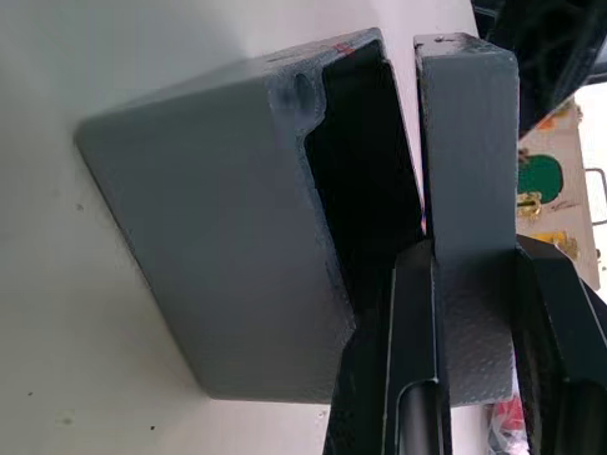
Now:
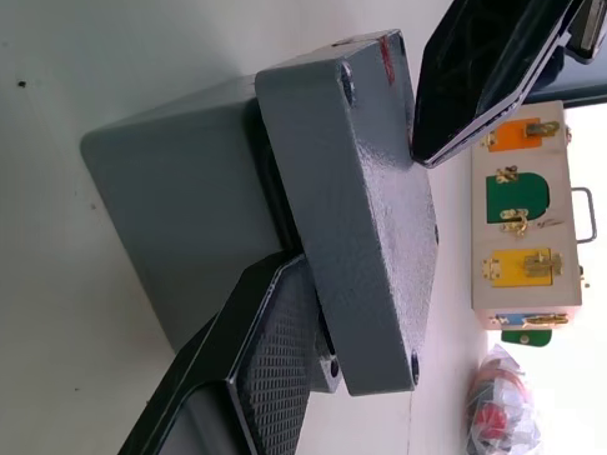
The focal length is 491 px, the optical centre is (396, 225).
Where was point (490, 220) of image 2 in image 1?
hidden
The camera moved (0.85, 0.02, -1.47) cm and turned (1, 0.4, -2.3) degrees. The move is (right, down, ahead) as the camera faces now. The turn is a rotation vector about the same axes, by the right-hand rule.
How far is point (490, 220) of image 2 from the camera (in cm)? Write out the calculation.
In image 1: hidden, so can't triangulate
Estimated depth ≈ 58.9 cm
